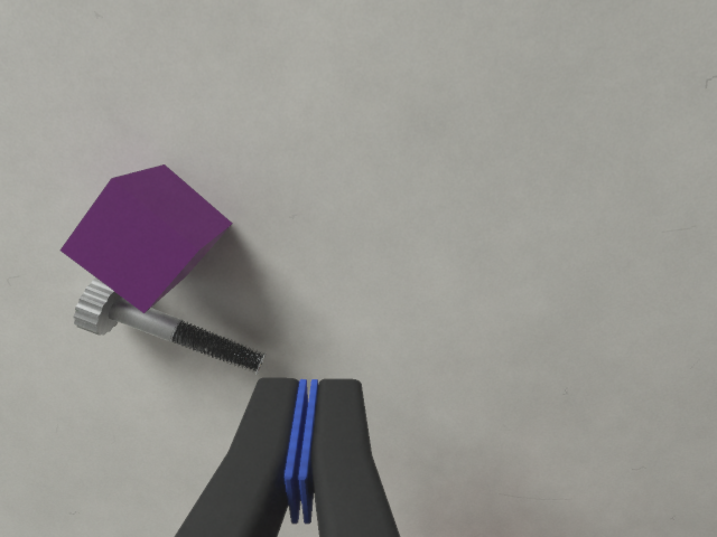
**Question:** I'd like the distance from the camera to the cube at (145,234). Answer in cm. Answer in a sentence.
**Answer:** From the lens, the cube at (145,234) is about 10.0 centimetres away.

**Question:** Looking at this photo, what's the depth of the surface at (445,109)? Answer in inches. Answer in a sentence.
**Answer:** The surface at (445,109) appears at a camera distance of 4.4 inches.

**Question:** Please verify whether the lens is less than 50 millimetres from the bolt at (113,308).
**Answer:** no

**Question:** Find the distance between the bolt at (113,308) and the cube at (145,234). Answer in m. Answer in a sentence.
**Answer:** The segment joining the bolt at (113,308) and the cube at (145,234) has a length of 0.038 metres.

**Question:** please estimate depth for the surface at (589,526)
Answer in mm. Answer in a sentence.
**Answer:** The distance from the camera to the surface at (589,526) is 169 millimetres.

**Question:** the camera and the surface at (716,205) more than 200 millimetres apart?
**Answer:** no

